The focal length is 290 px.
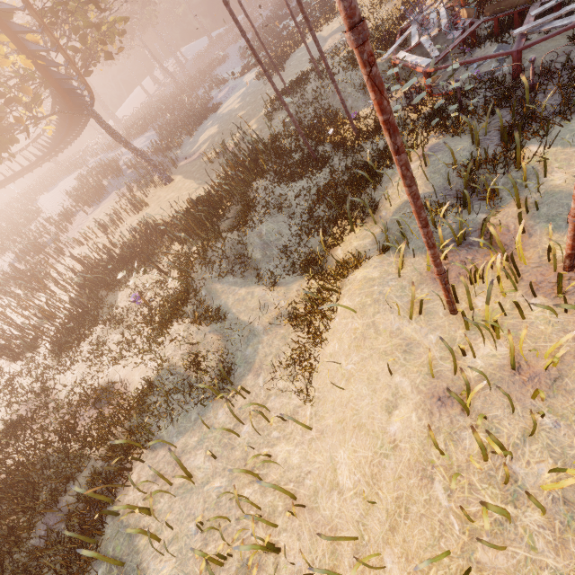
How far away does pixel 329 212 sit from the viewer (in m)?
11.7

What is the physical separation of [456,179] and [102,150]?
50.0 m

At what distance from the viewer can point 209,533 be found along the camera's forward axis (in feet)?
20.3

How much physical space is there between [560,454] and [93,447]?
36.2 feet

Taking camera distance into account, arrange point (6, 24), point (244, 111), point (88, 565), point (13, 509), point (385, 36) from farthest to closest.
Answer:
1. point (244, 111)
2. point (385, 36)
3. point (6, 24)
4. point (13, 509)
5. point (88, 565)

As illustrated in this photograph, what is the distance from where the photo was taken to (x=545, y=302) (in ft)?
17.3

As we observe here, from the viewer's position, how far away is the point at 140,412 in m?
8.12

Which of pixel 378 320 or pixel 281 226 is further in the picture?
pixel 281 226

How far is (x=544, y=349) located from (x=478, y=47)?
1289 cm

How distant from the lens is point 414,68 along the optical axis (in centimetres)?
1188

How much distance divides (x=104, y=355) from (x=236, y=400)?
6853 mm

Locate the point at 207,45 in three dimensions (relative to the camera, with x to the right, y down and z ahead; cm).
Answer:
(-1996, -6080, 7219)

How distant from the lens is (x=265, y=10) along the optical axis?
205 ft

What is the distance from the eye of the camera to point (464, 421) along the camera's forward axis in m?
4.75

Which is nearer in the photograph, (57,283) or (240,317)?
(240,317)

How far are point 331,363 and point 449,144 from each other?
27.2 ft

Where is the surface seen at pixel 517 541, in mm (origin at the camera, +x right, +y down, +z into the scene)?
(3061, 3371, 3818)

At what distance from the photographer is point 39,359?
13.0 metres

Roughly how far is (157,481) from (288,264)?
7.39m

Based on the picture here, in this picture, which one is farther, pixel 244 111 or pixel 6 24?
pixel 244 111

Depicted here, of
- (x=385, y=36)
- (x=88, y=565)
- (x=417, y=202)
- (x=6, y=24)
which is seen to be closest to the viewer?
(x=417, y=202)

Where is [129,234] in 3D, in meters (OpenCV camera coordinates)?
(-9.57, -3.19, 17.45)

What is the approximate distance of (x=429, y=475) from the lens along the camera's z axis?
4656 mm
